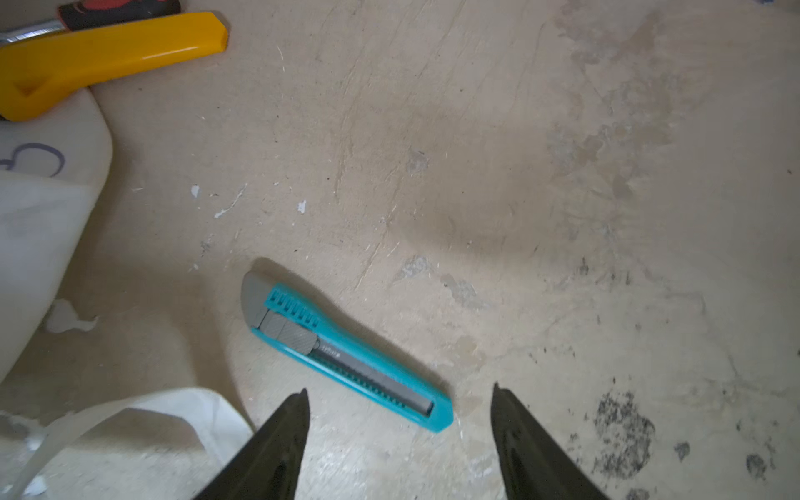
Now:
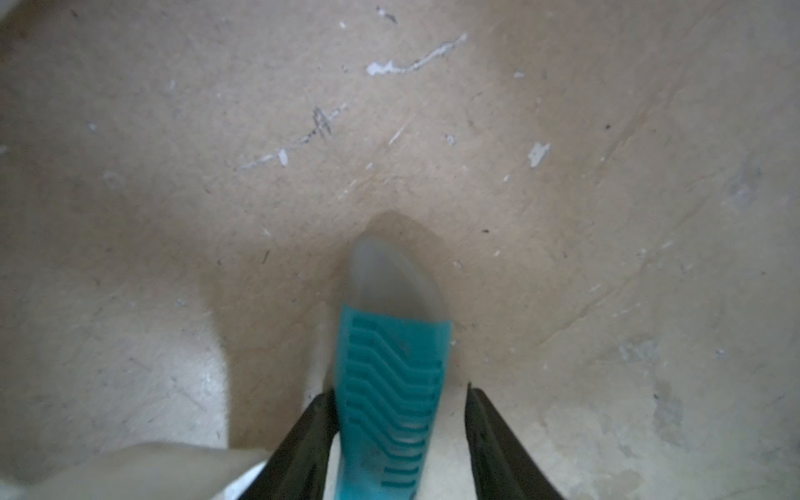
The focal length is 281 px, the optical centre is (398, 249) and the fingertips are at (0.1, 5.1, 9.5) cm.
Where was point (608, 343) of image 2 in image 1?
[394, 270]
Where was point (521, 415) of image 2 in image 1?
[368, 331]
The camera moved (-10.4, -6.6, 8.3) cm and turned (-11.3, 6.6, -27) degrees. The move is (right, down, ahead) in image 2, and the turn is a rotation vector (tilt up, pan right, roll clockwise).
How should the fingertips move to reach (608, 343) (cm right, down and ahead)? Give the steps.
Match in image 1: (394, 270)
Lens distortion: small
Corrected for the turn = (394, 270) rotated by (11.3, -6.6, 27) degrees = (366, 204)
Parallax in x = 366 - 608 = -242 px
Pixels from centre = 366 - 398 = -32 px
Depth = (focal length * move right - pixels from centre * move ahead) / parallax = (281 * (-10.4) - (-32) * 8.3) / (-242) = (-2922.4 - (-265.6)) / (-242) = -2656.8 / (-242) = 11.0 cm
Right of the camera ≈ 8.2 cm
Down from the camera ≈ 3.4 cm
From the fingertips = (right, down, depth) - fingertips = (8.2, 3.4, 11.0) - (0.1, 5.1, 9.5) = (8.1, -1.7, 1.5) cm
Between the fingers? no
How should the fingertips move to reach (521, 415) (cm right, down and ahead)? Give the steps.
Match in image 1: (368, 331)
Lens distortion: small
Corrected for the turn = (368, 331) rotated by (11.3, -6.6, 27) degrees = (316, 247)
Parallax in x = 316 - 521 = -205 px
Pixels from centre = 316 - 398 = -82 px
Depth = (focal length * move right - pixels from centre * move ahead) / parallax = (281 * (-10.4) - (-82) * 8.3) / (-205) = (-2922.4 - (-680.6)) / (-205) = -2241.8 / (-205) = 10.9 cm
Right of the camera ≈ 4.8 cm
Down from the camera ≈ 6.0 cm
From the fingertips = (right, down, depth) - fingertips = (4.8, 6.0, 10.9) - (0.1, 5.1, 9.5) = (4.7, 0.9, 1.4) cm
Between the fingers? maybe
